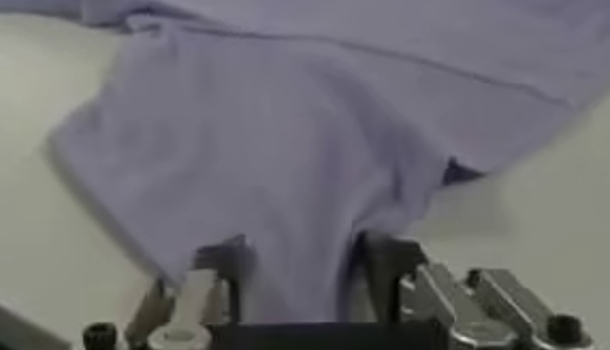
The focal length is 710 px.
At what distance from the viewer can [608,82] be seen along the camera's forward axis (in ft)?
0.988

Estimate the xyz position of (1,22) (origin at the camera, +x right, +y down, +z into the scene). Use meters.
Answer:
(-0.167, -0.083, 0.375)

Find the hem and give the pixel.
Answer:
(284, 242)

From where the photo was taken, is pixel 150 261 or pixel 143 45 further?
pixel 143 45

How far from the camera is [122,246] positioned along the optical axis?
0.247 meters

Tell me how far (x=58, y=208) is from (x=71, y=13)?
5.91 inches

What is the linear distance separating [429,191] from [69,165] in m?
0.141

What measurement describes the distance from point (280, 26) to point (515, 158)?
0.136m

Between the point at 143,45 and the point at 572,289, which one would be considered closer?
the point at 572,289

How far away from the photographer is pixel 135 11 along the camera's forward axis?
363mm

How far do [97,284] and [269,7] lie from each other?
0.184 m

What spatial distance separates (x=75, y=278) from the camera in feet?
0.784

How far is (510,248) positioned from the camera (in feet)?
0.786

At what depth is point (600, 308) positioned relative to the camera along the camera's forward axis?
221mm

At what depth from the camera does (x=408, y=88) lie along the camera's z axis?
30.6 cm

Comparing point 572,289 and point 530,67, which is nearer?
point 572,289

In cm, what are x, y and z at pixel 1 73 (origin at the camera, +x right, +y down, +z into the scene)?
(-15.0, -5.0, 34.0)

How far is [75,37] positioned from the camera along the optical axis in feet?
1.173
